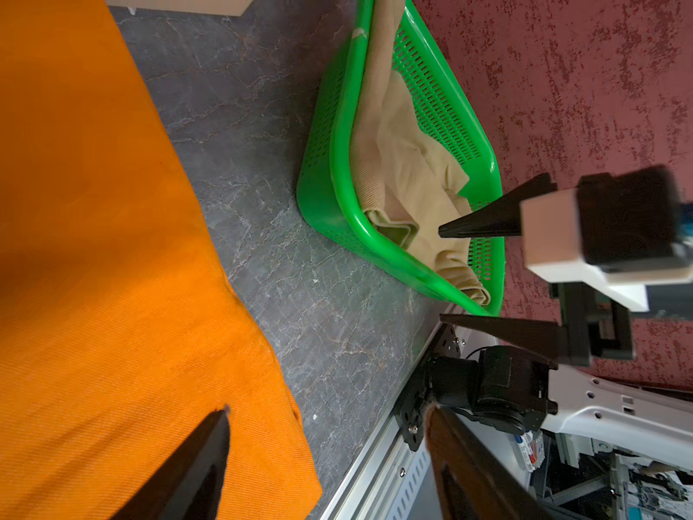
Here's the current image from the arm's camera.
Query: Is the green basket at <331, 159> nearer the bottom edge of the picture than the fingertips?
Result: No.
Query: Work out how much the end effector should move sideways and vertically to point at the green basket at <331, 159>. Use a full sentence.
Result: In the wrist camera view, aligning the jaws with the green basket at <331, 159> takes a move of 0.1 cm to the right and 5.1 cm up.
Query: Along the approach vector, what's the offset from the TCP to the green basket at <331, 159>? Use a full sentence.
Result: The forward offset of the green basket at <331, 159> from the gripper's fingertips along the tool axis is 15.9 cm.
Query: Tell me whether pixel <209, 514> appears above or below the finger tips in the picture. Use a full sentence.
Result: In the picture, pixel <209, 514> is below the finger tips.
